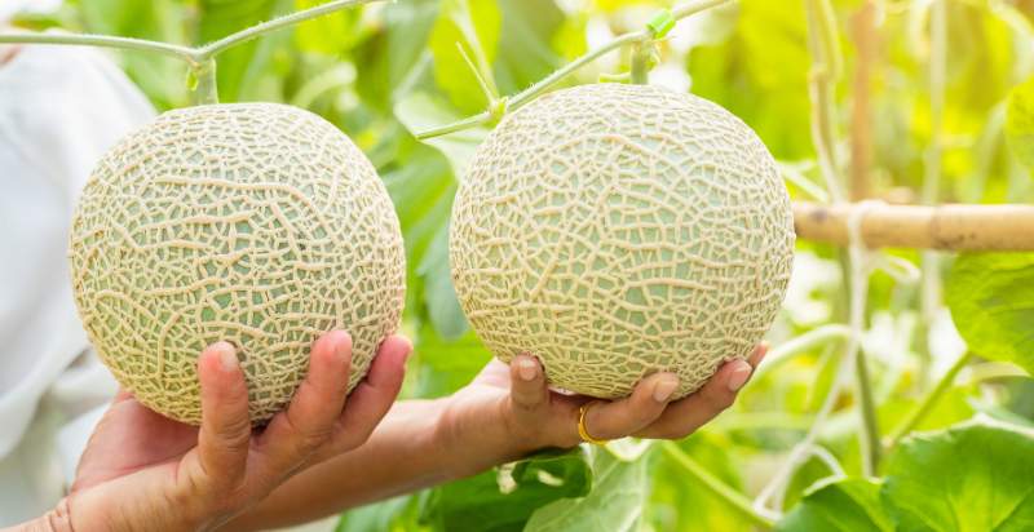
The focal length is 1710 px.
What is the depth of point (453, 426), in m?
0.887
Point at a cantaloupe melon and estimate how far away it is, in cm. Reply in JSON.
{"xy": [621, 236], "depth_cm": 70.8}
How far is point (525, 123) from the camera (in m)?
0.746
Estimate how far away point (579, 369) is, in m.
0.732
